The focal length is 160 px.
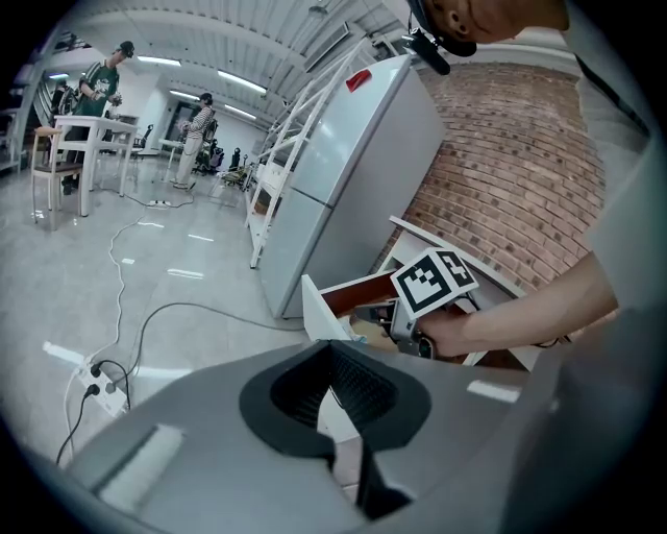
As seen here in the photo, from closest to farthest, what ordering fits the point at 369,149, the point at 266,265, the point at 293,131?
the point at 369,149 < the point at 266,265 < the point at 293,131

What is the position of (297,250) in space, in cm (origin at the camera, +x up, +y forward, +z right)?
(5.9, 69.8, -14.5)

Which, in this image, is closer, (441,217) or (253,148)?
(441,217)

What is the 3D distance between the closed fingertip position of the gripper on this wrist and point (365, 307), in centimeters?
15.6

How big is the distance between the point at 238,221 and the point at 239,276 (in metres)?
1.194

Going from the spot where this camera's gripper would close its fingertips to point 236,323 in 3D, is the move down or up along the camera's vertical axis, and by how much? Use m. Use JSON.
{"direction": "down", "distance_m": 0.243}

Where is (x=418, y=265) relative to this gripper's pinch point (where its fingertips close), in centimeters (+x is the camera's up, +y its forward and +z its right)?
(5.2, 6.1, 9.7)

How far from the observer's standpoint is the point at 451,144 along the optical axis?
70.6cm

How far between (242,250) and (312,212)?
963 mm

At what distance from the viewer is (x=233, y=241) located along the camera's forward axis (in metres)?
1.361

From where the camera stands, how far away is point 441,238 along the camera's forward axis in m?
0.755

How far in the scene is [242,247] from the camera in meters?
1.338

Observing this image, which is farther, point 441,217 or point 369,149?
point 441,217

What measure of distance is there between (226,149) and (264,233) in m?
4.438

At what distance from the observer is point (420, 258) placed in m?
0.171

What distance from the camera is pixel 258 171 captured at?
6.412 feet

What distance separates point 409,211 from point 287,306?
0.938 m

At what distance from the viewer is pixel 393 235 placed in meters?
0.990

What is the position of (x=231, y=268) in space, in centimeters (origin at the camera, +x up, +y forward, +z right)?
(-3.4, 102.1, -70.2)

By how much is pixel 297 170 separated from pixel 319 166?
256mm

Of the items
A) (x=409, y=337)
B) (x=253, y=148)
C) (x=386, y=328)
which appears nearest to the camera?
(x=409, y=337)

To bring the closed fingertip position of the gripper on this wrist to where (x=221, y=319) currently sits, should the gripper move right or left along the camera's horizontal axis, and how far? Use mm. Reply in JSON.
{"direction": "left", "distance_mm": 537}

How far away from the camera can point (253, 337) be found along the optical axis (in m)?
0.669

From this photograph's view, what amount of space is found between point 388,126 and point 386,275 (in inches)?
24.39

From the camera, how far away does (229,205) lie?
2208mm

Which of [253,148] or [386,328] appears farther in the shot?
[253,148]

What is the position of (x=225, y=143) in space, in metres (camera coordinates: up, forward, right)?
(3.334, 3.218, -2.872)
